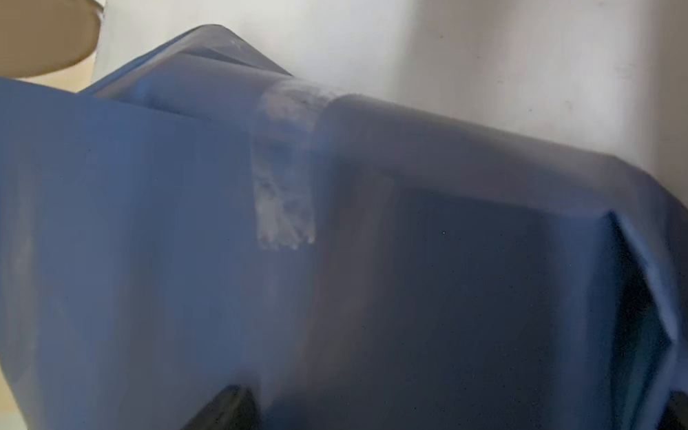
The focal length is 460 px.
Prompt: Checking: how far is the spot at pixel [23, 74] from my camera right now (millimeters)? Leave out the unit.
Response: 414

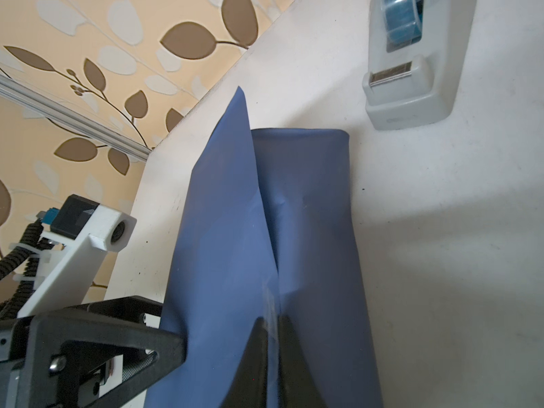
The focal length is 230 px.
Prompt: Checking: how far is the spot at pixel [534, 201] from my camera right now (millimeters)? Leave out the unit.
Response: 112

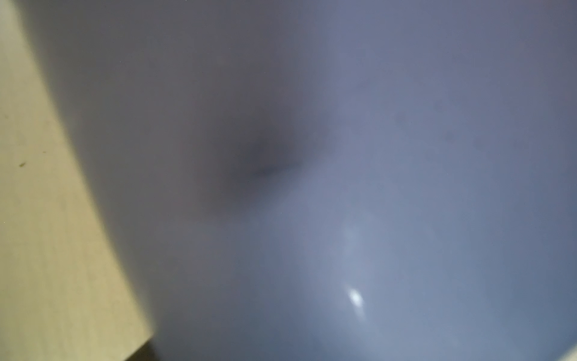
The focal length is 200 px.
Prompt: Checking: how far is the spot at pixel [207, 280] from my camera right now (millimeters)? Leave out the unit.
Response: 97

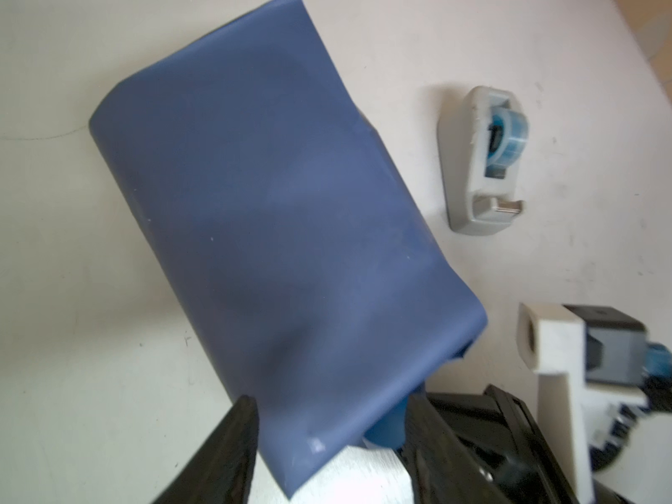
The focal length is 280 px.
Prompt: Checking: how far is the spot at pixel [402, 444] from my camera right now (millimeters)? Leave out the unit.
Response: 153

